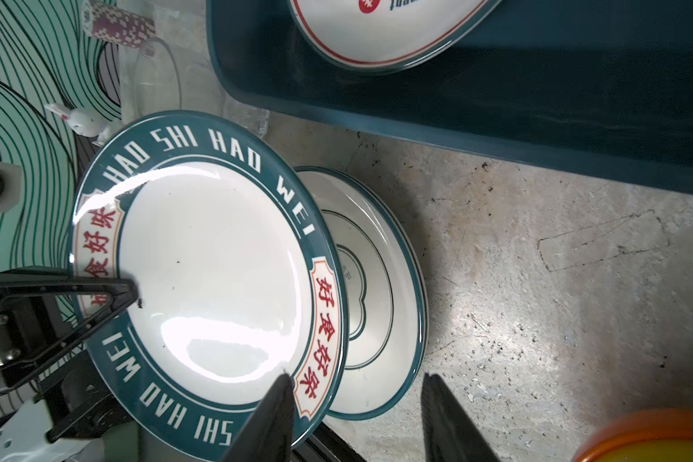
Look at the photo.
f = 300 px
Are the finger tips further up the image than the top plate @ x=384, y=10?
no
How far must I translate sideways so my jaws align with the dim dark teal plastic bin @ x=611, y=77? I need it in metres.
0.128 metres to the right
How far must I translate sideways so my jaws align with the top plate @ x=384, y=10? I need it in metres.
0.021 metres to the right
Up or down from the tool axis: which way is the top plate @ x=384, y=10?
up
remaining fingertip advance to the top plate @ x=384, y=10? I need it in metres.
around 0.172 metres
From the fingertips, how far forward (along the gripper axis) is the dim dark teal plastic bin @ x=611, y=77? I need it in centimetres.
around 9.9 centimetres
